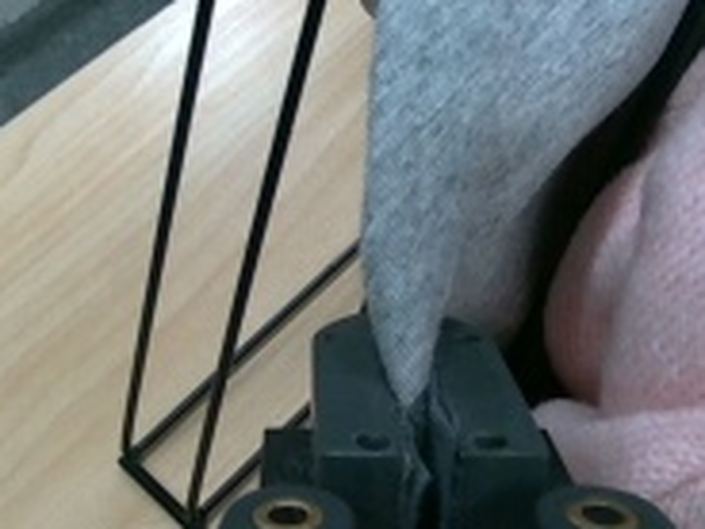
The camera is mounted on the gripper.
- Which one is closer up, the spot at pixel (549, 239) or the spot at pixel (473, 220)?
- the spot at pixel (473, 220)
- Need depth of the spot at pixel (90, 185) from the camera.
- ~32.1 centimeters
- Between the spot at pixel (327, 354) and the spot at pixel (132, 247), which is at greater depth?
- the spot at pixel (132, 247)
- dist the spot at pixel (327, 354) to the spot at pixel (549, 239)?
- ~4.3 centimeters
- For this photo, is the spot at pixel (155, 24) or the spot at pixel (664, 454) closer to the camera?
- the spot at pixel (664, 454)
